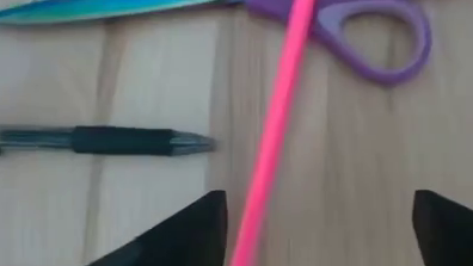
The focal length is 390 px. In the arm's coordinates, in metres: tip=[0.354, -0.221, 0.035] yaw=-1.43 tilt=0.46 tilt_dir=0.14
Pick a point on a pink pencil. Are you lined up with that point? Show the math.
Pink pencil: at (283, 103)
Where the gripper would land: (314, 203)
Offset right in the image ≈ -0.011 m
Offset up in the image ≈ 0.037 m
Image right, in the arm's axes = (cos(yaw), sin(yaw)) = (cos(-1.43), sin(-1.43)) = (0.140, -0.990)
Image up, in the arm's axes = (-sin(yaw), cos(yaw)) = (0.990, 0.140)
Move = offset right × image right + offset up × image up = -0.011 × (0.140, -0.990) + 0.037 × (0.990, 0.140) = (0.035, 0.016) m
Goal = tip + move = (0.354, -0.221) + (0.035, 0.016) = (0.389, -0.205) m
Distance to move = √(0.035² + 0.016²) = 0.038 m
Lined up (within 0.02 m)? 0.038 ≥ 0.02, so no
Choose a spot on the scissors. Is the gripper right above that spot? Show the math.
Scissors: at (271, 0)
Where the gripper would land: (314, 203)
Offset right in the image ≈ -0.015 m
Offset up in the image ≈ 0.077 m
Image right, in the arm's axes = (cos(yaw), sin(yaw)) = (cos(-1.43), sin(-1.43)) = (0.140, -0.990)
Image up, in the arm's axes = (-sin(yaw), cos(yaw)) = (0.990, 0.140)
Move = offset right × image right + offset up × image up = -0.015 × (0.140, -0.990) + 0.077 × (0.990, 0.140) = (0.074, 0.026) m
Goal = tip + move = (0.354, -0.221) + (0.074, 0.026) = (0.428, -0.195) m
Distance to move = √(0.074² + 0.026²) = 0.078 m
Lined up (within 0.02 m)? 0.078 ≥ 0.02, so no
